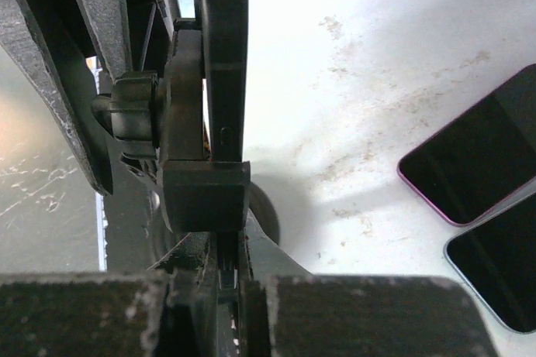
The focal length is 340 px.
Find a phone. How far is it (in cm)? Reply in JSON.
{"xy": [492, 151], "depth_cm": 26.0}
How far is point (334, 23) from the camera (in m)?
0.36
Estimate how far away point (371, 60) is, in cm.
33.1
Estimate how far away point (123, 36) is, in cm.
11.7
